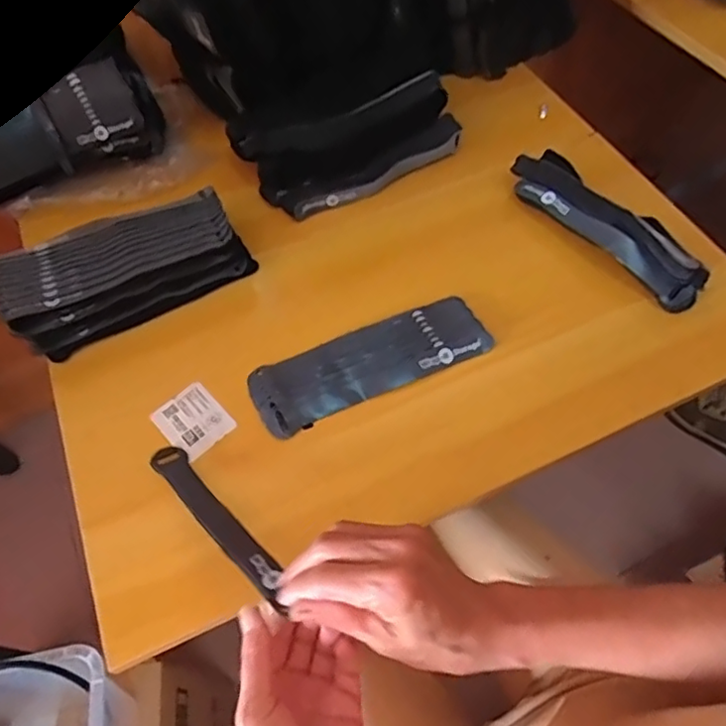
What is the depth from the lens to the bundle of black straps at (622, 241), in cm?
54.3
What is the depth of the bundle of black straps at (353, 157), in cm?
58.7
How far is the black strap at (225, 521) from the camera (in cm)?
41.6
